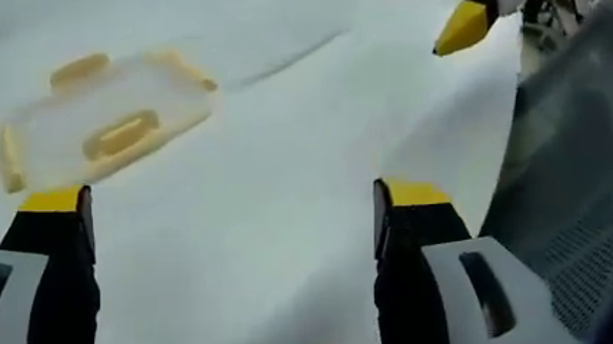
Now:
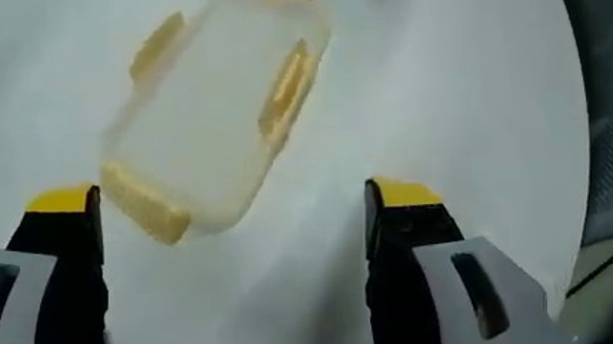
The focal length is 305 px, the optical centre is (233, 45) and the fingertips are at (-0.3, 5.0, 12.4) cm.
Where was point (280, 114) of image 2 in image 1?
[109, 153]
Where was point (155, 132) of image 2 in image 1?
[45, 124]
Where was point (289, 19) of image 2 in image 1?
[176, 94]
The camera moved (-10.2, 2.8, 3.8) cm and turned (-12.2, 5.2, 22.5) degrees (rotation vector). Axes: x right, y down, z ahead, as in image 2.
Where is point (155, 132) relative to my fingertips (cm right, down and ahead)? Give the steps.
Match in image 1: (45, 124)
Lens distortion: too large to triangulate
Depth by eye ≈ 18.8 cm
Right of the camera ≈ -5.1 cm
Down from the camera ≈ 5.7 cm
Offset = (right, down, depth) - fingertips = (-5.1, 5.7, 18.8) - (-0.3, 5.0, 12.4) = (-4.8, 0.7, 6.4) cm
Between the fingers? no
